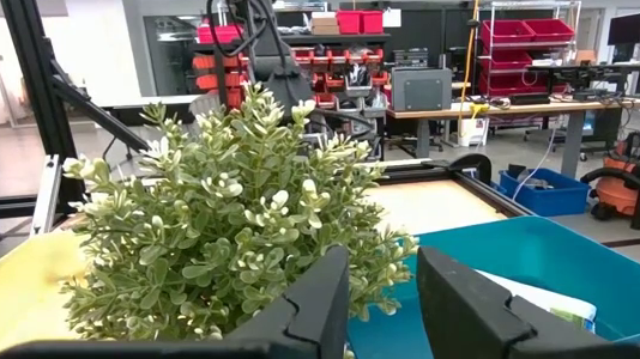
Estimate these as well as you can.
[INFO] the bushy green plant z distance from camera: 170 mm
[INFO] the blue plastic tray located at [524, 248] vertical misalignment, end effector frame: 150 mm down
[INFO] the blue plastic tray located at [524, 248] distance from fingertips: 370 mm
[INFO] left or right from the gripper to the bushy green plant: left
